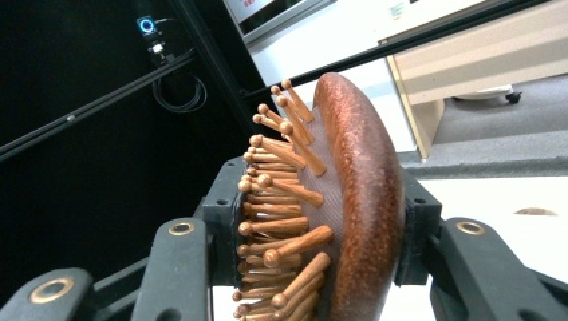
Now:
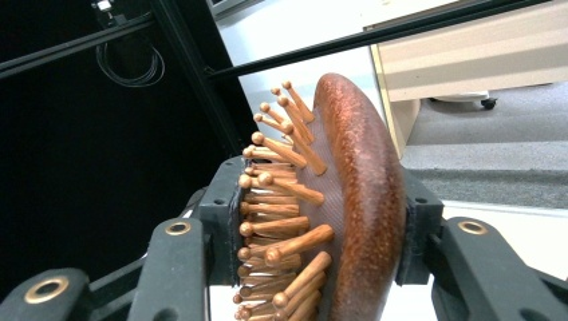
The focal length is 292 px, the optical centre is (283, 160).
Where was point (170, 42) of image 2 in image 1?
[210, 71]
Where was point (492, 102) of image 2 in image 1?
[516, 96]
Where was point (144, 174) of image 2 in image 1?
[194, 186]
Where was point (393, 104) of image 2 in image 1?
[414, 107]
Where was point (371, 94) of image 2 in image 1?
[391, 99]
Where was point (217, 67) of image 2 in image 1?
[251, 89]
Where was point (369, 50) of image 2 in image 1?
[385, 60]
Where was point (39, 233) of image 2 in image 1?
[116, 238]
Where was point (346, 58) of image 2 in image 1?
[365, 70]
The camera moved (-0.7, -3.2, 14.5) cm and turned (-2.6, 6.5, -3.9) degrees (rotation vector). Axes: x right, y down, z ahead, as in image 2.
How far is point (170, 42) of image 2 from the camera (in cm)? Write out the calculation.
Match in image 1: (210, 71)
Lens distortion: small
With the camera's turn undone = (210, 71) rotated by (2.6, -6.5, 3.9) degrees = (179, 47)
Shift in x = 179 - 170 = 9 px, too small to triangulate
Estimated depth ~ 129.0 cm
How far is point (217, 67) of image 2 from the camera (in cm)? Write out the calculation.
Match in image 1: (251, 89)
Lens distortion: small
With the camera's turn undone = (251, 89) rotated by (2.6, -6.5, 3.9) degrees = (222, 70)
Shift in x = 222 - 217 = 5 px, too small to triangulate
Estimated depth ~ 135.6 cm
